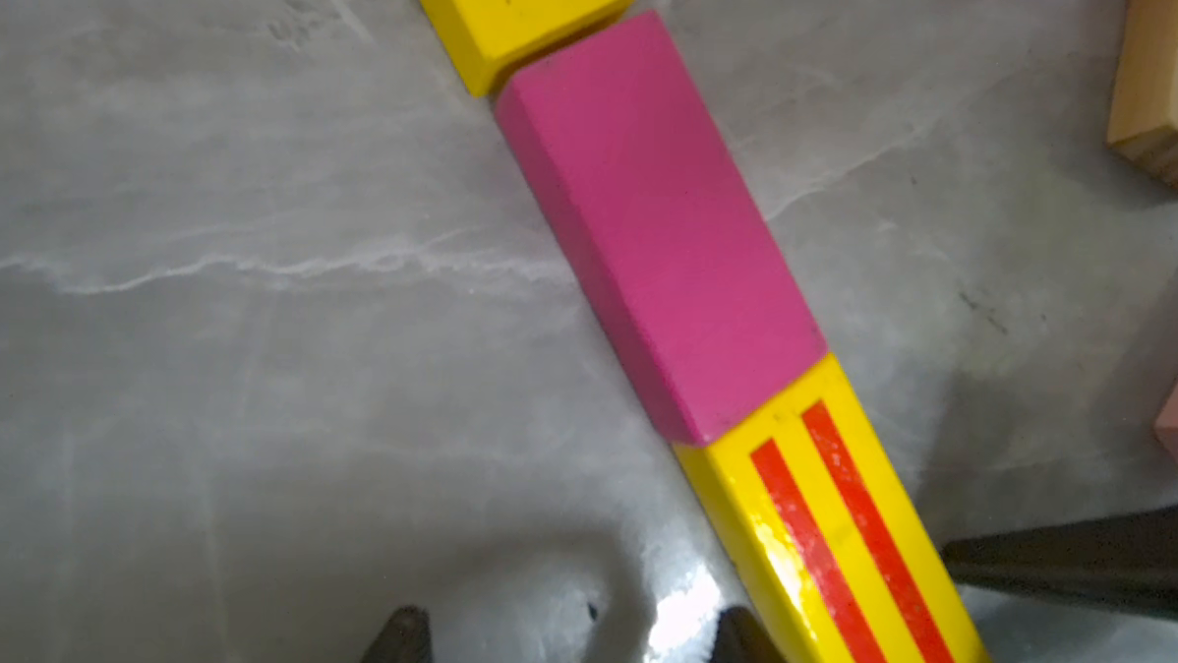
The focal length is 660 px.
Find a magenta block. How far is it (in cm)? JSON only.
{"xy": [605, 121], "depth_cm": 10.3}
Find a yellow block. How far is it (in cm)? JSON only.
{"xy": [801, 490], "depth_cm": 10.5}
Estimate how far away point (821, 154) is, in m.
0.131
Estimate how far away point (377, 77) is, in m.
0.108
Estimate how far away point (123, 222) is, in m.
0.095
